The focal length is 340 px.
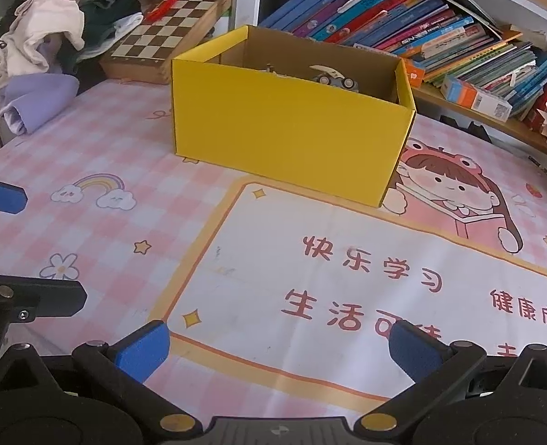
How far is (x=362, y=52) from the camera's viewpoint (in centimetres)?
43.9

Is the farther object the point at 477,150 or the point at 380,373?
the point at 477,150

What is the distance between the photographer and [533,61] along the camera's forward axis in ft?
1.622

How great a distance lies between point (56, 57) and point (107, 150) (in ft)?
0.969

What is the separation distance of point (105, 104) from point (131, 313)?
0.390m

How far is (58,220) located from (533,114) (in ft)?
2.825

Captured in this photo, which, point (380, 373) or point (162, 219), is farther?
point (162, 219)

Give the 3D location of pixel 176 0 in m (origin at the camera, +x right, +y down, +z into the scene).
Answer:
(-0.201, -0.465, 0.583)

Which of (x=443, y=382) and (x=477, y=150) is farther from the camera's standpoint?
(x=477, y=150)

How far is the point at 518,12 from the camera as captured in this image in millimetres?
528

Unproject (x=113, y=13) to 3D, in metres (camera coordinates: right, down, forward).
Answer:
(-0.334, -0.444, 0.565)

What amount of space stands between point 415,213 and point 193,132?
26.2 centimetres

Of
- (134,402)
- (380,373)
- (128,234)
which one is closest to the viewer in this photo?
(134,402)

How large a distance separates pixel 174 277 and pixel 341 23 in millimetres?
606

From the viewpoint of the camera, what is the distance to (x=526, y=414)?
0.046 m

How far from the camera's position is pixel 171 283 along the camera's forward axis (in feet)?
0.859

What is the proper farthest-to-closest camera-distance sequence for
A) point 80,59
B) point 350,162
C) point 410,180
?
point 80,59
point 410,180
point 350,162

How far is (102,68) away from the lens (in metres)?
0.543

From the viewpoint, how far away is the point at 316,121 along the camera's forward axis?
31.1 cm

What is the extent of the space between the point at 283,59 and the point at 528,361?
503 mm

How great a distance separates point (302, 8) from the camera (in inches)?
24.03

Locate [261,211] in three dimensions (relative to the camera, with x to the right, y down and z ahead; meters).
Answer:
(-0.012, -0.011, 0.333)

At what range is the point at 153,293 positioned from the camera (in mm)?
253
